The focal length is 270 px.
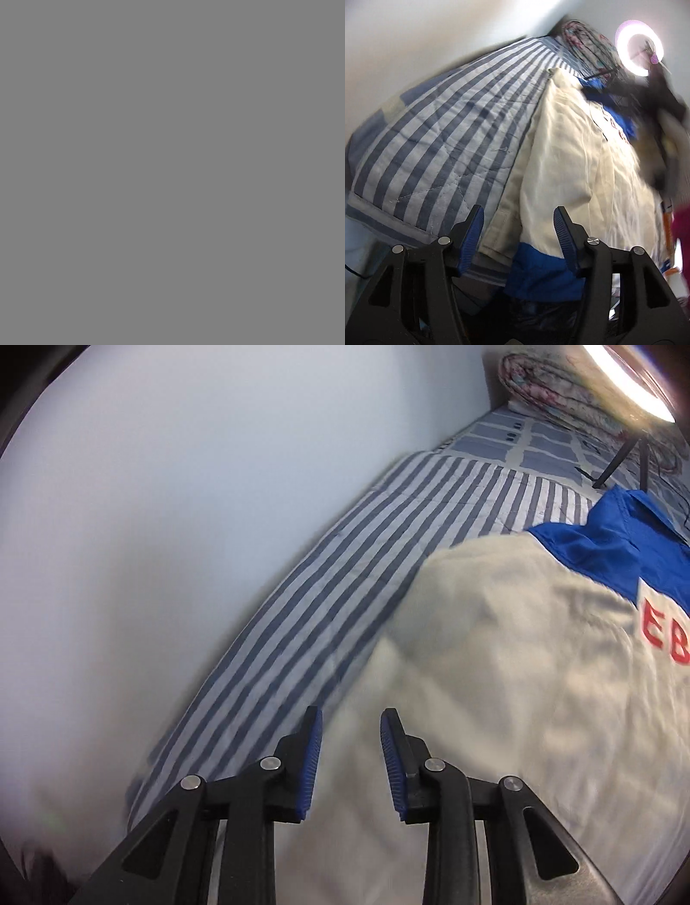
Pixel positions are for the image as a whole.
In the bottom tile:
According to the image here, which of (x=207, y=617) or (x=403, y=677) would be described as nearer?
(x=403, y=677)

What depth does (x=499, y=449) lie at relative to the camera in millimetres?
319

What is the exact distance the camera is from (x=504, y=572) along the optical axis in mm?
195

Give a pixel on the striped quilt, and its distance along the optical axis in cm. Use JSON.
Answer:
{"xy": [328, 570], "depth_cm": 25.0}

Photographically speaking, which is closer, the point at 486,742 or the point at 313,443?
the point at 486,742

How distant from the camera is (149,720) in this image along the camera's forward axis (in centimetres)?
25.1

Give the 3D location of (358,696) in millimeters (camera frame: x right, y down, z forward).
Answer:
(10, 36, 183)

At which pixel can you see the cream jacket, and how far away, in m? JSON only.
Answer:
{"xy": [517, 673], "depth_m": 0.157}

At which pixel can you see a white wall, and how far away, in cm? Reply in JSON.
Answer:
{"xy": [172, 516], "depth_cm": 19.0}

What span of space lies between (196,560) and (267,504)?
10.3 centimetres

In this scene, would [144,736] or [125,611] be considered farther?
[144,736]

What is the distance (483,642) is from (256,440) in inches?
11.41

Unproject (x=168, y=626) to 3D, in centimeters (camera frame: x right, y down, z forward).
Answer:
(-18.4, -1.9, 23.6)

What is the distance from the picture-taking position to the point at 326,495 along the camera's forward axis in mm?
320

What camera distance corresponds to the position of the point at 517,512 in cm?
22.3

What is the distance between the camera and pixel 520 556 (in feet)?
0.644

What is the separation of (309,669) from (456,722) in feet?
0.375

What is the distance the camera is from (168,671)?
0.254 m

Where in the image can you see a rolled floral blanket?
[561, 383]

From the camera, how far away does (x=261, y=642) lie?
0.762 feet

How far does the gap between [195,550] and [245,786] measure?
244 millimetres
